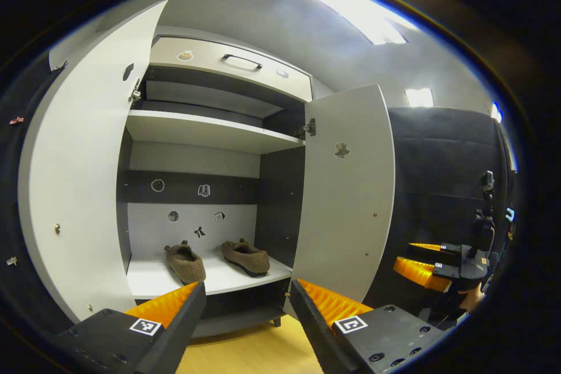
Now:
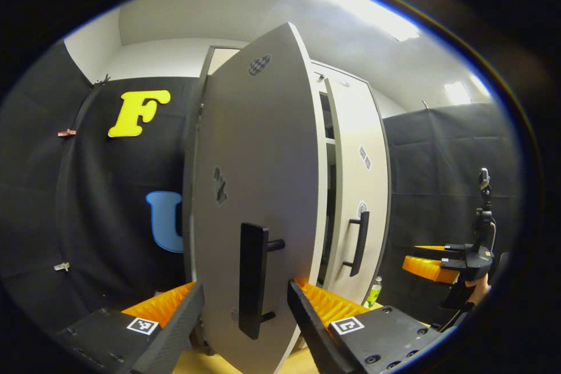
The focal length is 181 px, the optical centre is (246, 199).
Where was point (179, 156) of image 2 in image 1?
hidden
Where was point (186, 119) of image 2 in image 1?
hidden
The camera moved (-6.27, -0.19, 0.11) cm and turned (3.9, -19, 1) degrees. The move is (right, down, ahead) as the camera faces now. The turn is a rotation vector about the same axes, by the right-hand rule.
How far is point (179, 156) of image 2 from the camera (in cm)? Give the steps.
Same point in image 1: hidden, so can't triangulate
Depth ≈ 77.8 cm
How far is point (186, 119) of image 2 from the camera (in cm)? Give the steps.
Same point in image 1: hidden, so can't triangulate
Depth ≈ 78.7 cm
